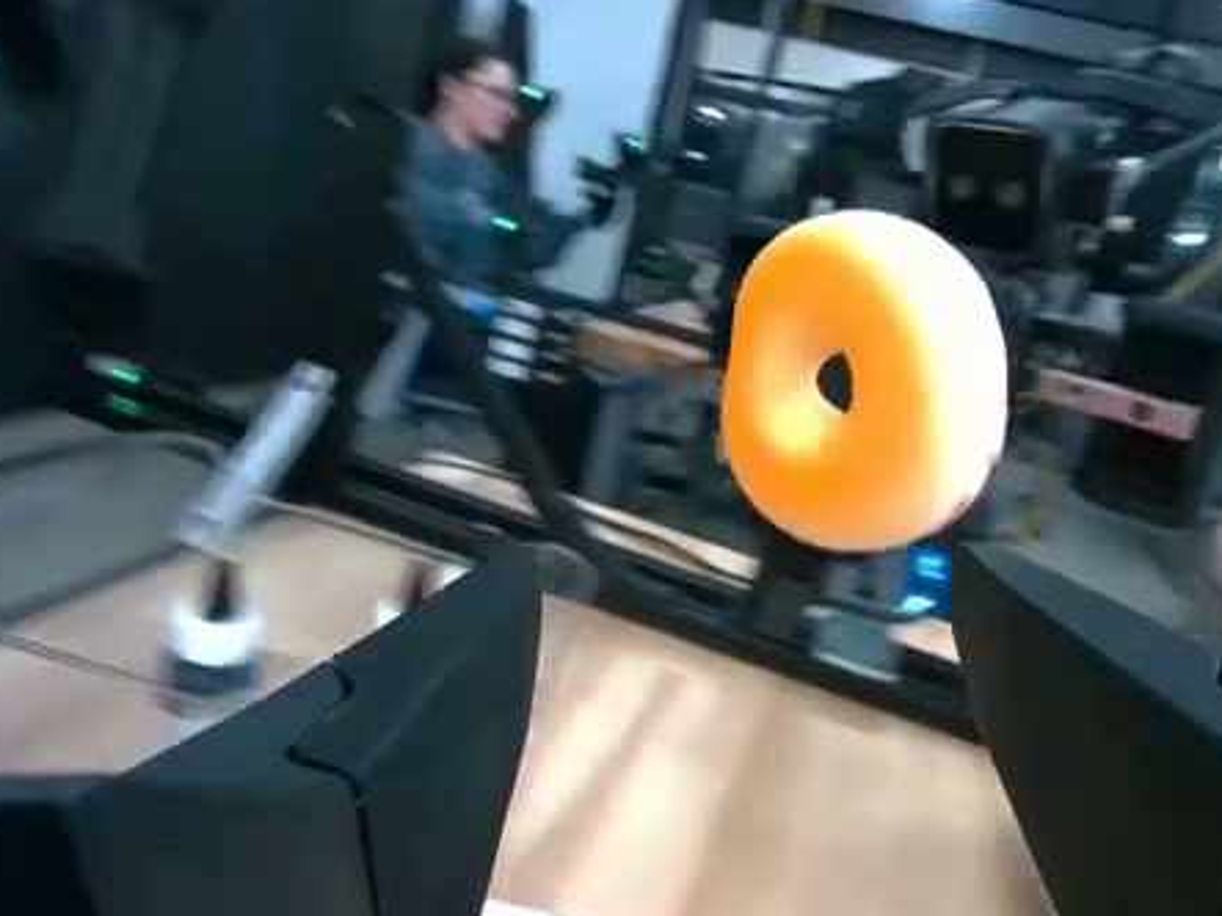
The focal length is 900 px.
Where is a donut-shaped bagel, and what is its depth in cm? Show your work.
Location: (862, 475)
Edges: (846, 549), (888, 215)
Size in pixels = √((888 - 846)² + (549 - 215)²) = 337 px
Real size ≈ 7.8 cm
Distance from the camera = focal length × real size / size in pixels = 900 × 7.8 / 337 = 20.8 cm
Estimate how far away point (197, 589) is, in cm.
53.4
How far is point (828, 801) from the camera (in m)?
0.490
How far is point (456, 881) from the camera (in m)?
0.077
